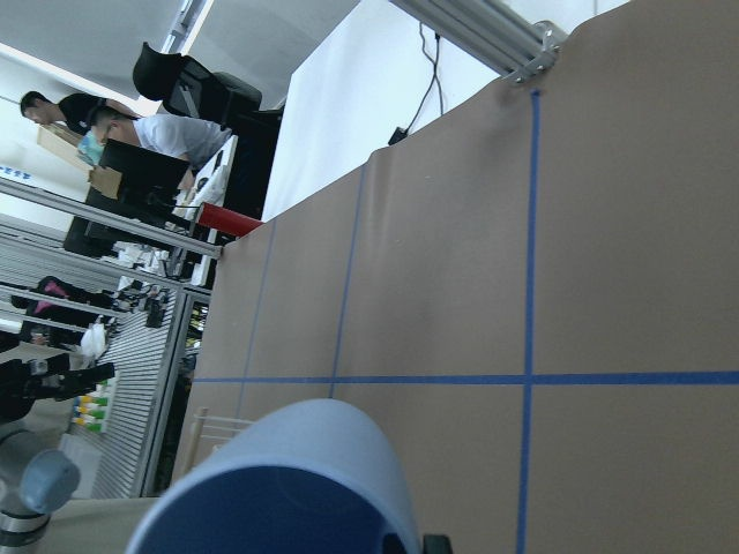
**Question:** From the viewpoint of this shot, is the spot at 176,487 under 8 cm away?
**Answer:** no

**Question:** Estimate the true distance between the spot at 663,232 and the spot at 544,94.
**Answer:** 25 cm

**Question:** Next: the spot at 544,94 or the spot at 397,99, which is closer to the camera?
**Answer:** the spot at 544,94

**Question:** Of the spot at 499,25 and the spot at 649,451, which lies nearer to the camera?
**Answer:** the spot at 649,451

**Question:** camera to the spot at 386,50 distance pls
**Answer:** 115 cm

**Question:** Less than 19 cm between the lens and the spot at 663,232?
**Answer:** no

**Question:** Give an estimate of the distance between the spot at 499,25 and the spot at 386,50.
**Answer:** 60 cm

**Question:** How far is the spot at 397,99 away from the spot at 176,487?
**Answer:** 99 cm

